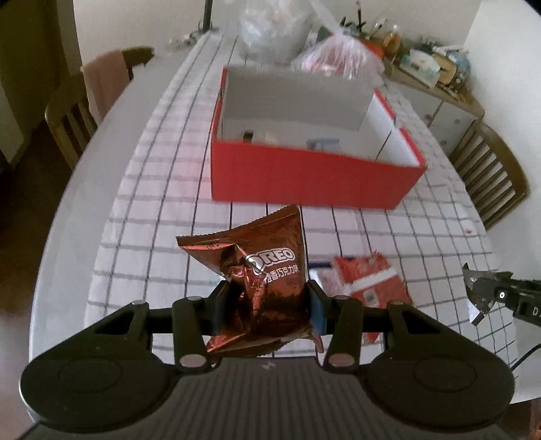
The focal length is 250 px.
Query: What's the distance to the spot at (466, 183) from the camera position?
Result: approximately 93.0 cm
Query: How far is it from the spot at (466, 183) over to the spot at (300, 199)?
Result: approximately 110.7 cm
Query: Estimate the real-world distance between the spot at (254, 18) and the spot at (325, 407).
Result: approximately 76.2 cm
